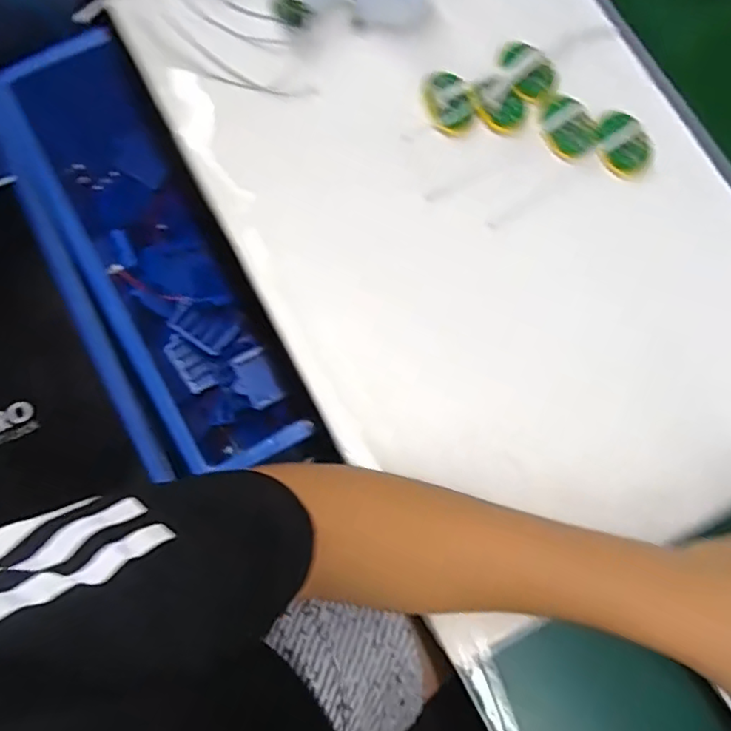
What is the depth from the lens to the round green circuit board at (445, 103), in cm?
46.9
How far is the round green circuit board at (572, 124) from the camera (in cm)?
46.4
